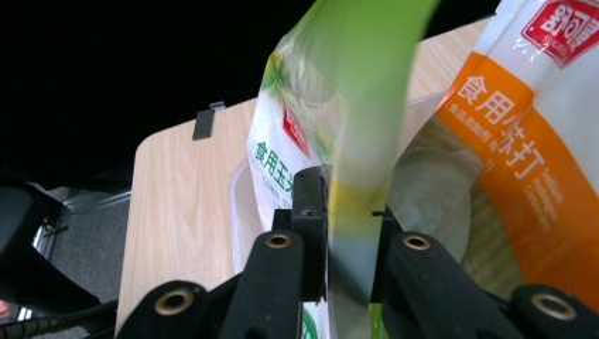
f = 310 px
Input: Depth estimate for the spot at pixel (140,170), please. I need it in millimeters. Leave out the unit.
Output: 341
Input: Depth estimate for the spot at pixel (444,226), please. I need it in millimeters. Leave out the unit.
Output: 158
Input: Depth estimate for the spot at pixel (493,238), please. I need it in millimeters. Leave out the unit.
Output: 126
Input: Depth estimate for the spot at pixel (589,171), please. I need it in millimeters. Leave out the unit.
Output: 92
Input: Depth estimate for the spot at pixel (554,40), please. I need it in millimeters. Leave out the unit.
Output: 130
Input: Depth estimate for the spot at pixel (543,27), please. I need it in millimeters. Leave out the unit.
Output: 133
